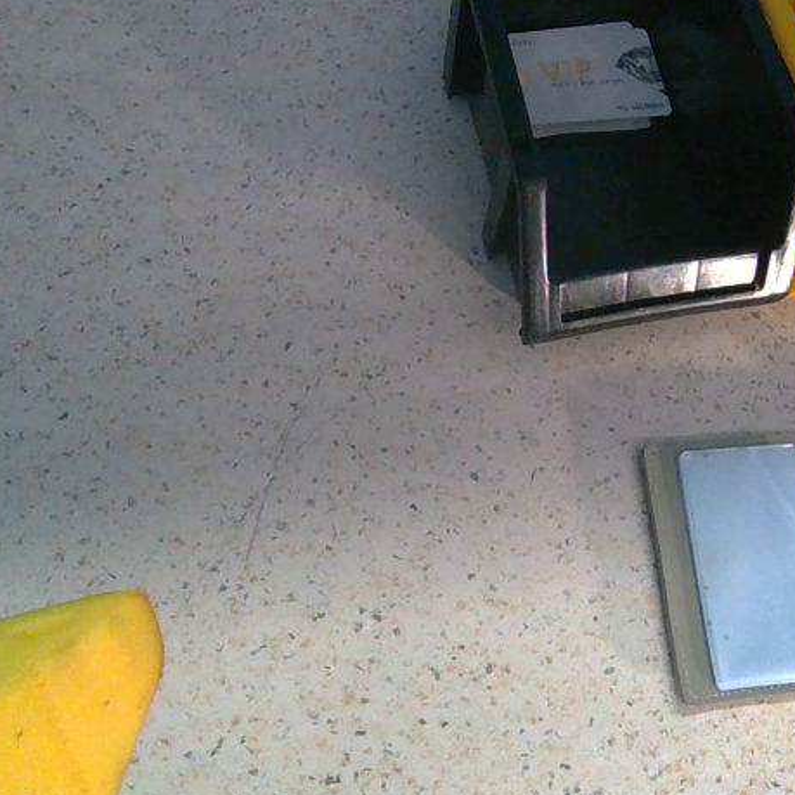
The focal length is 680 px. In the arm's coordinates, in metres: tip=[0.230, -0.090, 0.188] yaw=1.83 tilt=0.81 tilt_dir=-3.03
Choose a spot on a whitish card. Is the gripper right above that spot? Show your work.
Whitish card: pixel (586, 77)
Going straight down, the gripper lands at: (423, 623)
Error right in the image ≈ 0.070 m
Error up in the image ≈ 0.257 m
Image right, in the arm's axes = (cos(yaw), sin(yaw)) = (cos(1.83), sin(1.83)) = (-0.256, 0.967)
Image up, in the arm's axes = (-sin(yaw), cos(yaw)) = (-0.967, -0.256)
Move = error right × image right + error up × image up = 0.070 × (-0.256, 0.967) + 0.257 × (-0.967, -0.256) = (-0.266, 0.002) m
Target = tip + move = (0.230, -0.090) + (-0.266, 0.002) = (-0.036, -0.088) m
Distance to move = √((-0.266)² + 0.002²) = 0.266 m
Lined up (within 0.02 m)? 0.266 ≥ 0.02, so no
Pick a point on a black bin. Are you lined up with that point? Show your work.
Black bin: pixel (655, 284)
Going straight down, the gripper lands at: (423, 623)
Error right in the image ≈ 0.087 m
Error up in the image ≈ 0.130 m
Image right, in the arm's axes = (cos(yaw), sin(yaw)) = (cos(1.83), sin(1.83)) = (-0.256, 0.967)
Image up, in the arm's axes = (-sin(yaw), cos(yaw)) = (-0.967, -0.256)
Move = error right × image right + error up × image up = 0.087 × (-0.256, 0.967) + 0.130 × (-0.967, -0.256) = (-0.148, 0.051) m
Target = tip + move = (0.230, -0.090) + (-0.148, 0.051) = (0.082, -0.039) m
Distance to move = √((-0.148)² + 0.051²) = 0.157 m
Lined up (within 0.02 m)? 0.157 ≥ 0.02, so no
